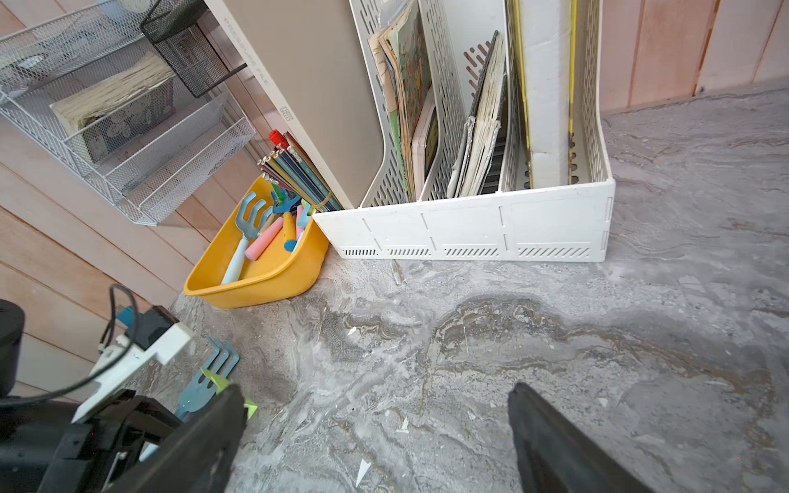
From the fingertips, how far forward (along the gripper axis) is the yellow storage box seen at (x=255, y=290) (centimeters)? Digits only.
27.8
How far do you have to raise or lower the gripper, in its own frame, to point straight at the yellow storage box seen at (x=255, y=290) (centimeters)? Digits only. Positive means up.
-15.7
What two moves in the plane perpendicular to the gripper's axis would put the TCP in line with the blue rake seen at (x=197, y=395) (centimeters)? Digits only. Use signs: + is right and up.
(-25.6, -26.3)
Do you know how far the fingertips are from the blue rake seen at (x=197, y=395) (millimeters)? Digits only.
413
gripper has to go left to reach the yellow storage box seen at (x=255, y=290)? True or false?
True
